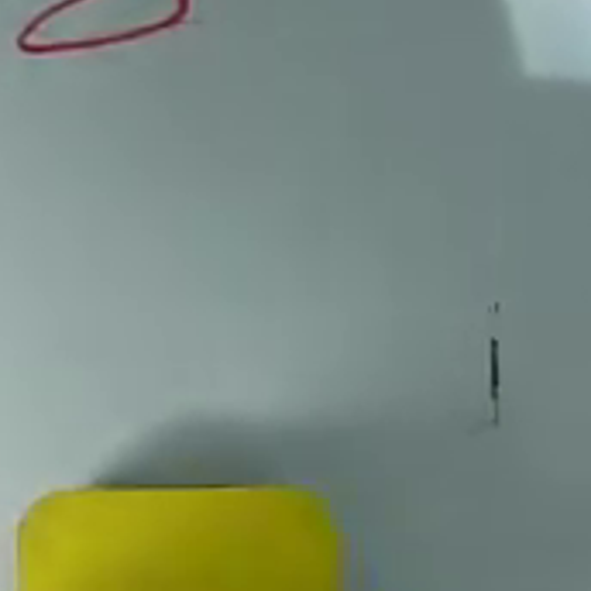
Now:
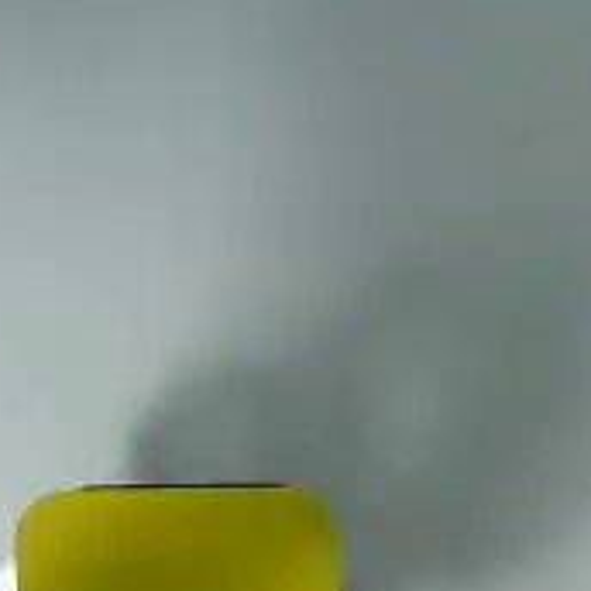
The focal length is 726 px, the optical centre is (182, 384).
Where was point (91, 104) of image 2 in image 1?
out of view
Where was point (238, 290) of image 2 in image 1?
out of view
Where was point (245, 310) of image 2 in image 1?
out of view
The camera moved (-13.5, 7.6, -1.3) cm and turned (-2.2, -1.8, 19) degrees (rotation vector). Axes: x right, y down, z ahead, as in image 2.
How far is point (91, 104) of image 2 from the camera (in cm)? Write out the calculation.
Same point in image 1: out of view, so can't triangulate
Depth ≈ 16.1 cm
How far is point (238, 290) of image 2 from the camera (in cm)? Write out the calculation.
Same point in image 1: out of view, so can't triangulate
Depth ≈ 15.8 cm
